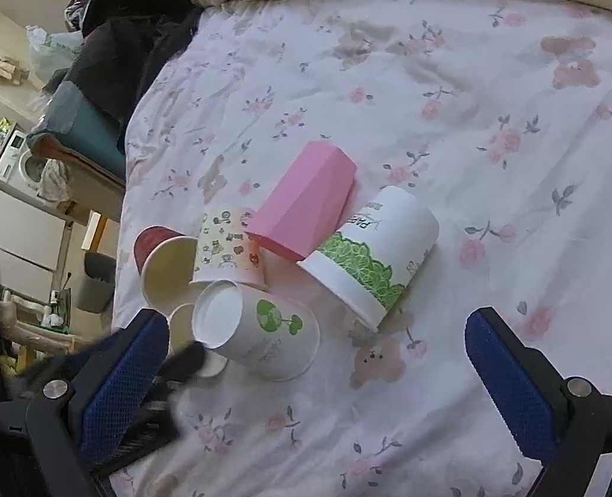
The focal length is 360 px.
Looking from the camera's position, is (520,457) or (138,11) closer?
(520,457)

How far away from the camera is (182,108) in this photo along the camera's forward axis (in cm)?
58.9

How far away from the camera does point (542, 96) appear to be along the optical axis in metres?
0.22

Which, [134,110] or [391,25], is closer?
[391,25]

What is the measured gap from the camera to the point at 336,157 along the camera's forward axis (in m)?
0.29

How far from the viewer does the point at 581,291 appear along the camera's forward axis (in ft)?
0.56

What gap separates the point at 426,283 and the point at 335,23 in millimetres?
386

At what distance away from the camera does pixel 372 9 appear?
0.39 metres

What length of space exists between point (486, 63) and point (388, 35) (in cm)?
14.0

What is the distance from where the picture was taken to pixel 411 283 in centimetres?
25.4

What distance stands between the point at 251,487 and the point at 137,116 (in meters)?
0.71

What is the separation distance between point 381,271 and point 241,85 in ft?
1.40

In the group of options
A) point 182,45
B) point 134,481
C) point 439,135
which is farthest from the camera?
point 182,45

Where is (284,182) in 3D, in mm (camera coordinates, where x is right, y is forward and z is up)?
(-18, 302, 55)

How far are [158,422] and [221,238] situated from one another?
0.614 ft

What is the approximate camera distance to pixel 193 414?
1.063 feet

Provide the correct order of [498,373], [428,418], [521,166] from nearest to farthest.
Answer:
[498,373] < [428,418] < [521,166]

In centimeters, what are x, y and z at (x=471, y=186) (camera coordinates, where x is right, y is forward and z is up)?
(12.4, 25.0, 4.5)

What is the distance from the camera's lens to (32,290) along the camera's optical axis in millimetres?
2031

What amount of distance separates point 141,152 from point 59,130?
18.0 centimetres

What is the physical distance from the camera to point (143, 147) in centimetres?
62.2

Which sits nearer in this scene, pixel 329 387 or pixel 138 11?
pixel 329 387

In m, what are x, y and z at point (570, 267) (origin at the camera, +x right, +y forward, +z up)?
(0.161, 0.179, -0.016)
